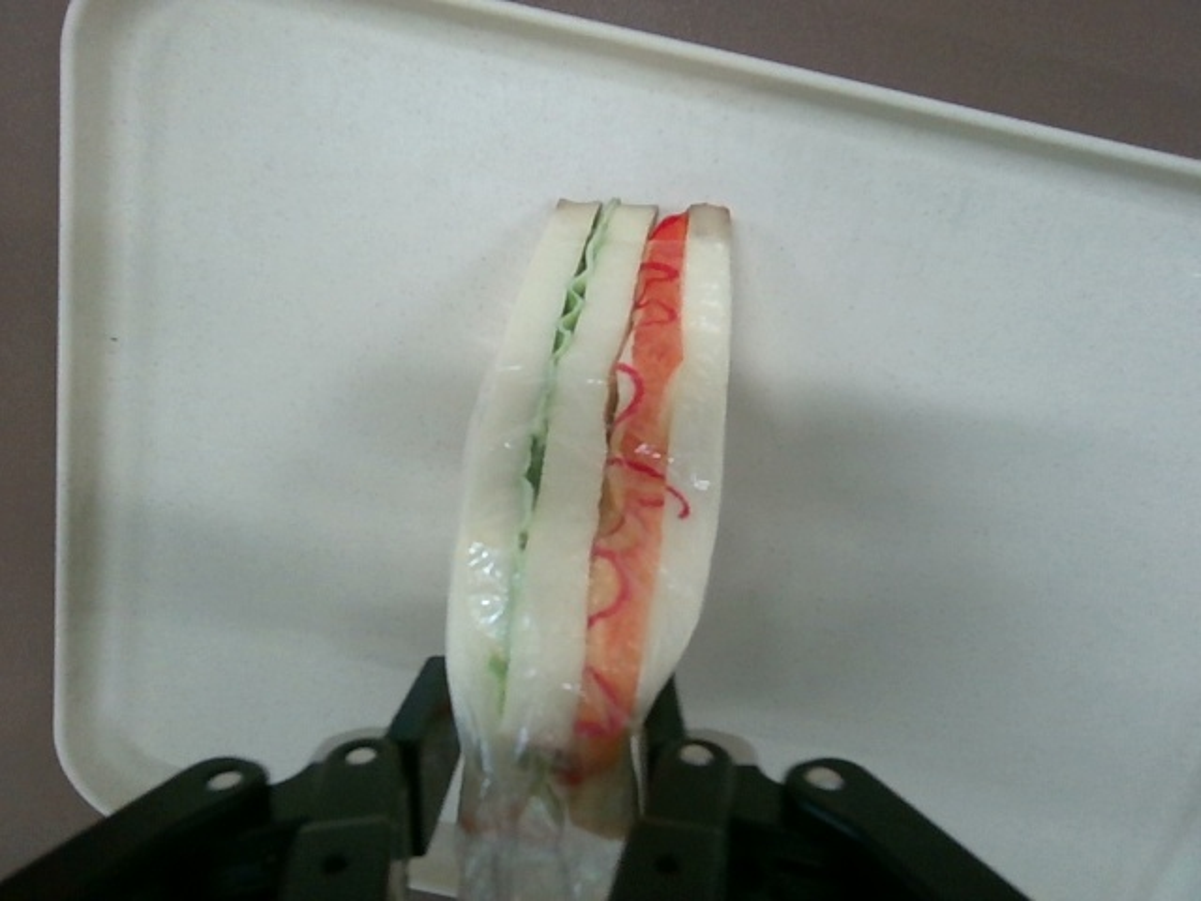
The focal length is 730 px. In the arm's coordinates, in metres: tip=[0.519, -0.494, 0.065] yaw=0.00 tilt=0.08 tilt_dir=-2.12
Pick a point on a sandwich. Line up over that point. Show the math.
Sandwich: at (592, 509)
Spot straight below the gripper: (551, 693)
Gap right in the image ≈ 0.011 m
Gap up in the image ≈ 0.049 m
Image right, in the arm's axes = (cos(yaw), sin(yaw)) = (cos(0.00), sin(0.00)) = (1.000, 0.000)
Image up, in the arm's axes = (-sin(yaw), cos(yaw)) = (0.000, 1.000)
Move = gap right × image right + gap up × image up = 0.011 × (1.000, 0.000) + 0.049 × (0.000, 1.000) = (0.011, 0.049) m
Goal = tip + move = (0.519, -0.494) + (0.011, 0.049) = (0.530, -0.445) m
Length of the move = √(0.011² + 0.049²) = 0.050 m
Lined up to begin with (within 0.02 m)? 0.050 ≥ 0.02, so no
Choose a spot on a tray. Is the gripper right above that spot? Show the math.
Tray: at (246, 376)
Spot straight below the gripper: (551, 693)
Gap right in the image ≈ -0.093 m
Gap up in the image ≈ 0.065 m
Image right, in the arm's axes = (cos(yaw), sin(yaw)) = (cos(0.00), sin(0.00)) = (1.000, 0.000)
Image up, in the arm's axes = (-sin(yaw), cos(yaw)) = (0.000, 1.000)
Move = gap right × image right + gap up × image up = -0.093 × (1.000, 0.000) + 0.065 × (0.000, 1.000) = (-0.093, 0.065) m
Goal = tip + move = (0.519, -0.494) + (-0.093, 0.065) = (0.426, -0.429) m
Length of the move = √((-0.093)² + 0.065²) = 0.113 m
Lined up (within 0.02 m)? 0.113 ≥ 0.02, so no
